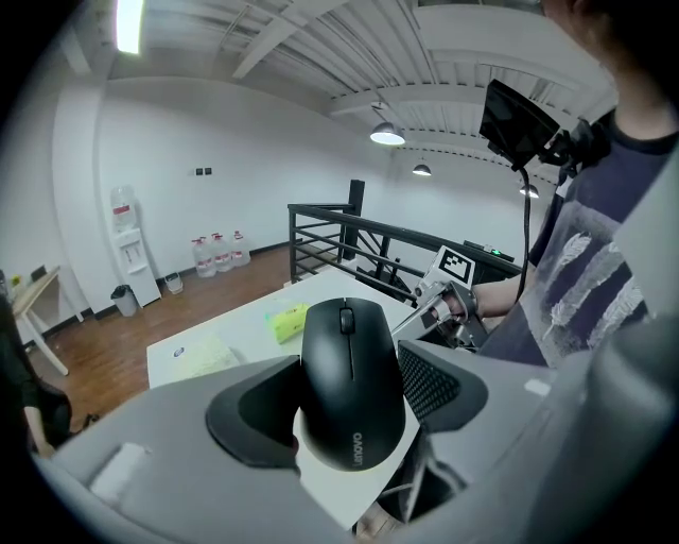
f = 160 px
Could you estimate how far the surface at <306, 132> is from the camera? A rough figure will do.
2.4 metres
Which is the far one, the mouse at <351, 377> or the surface at <194, 299>?
The surface at <194, 299>
What depth does the camera see the surface at <283, 181> at? A rough figure will do.
2.5 metres
Taking depth into account, what's the distance between the mouse at <351, 377> and the surface at <297, 205>? A rough figure will do.
1.5 metres
Please determine how far apart the surface at <207, 188> and the surface at <306, 132> are. A rough figure will do.
2.0 metres
I need the depth offset of the surface at <468, 209> relative to the surface at <414, 389>, please. A rough figure will do.
3.7 metres
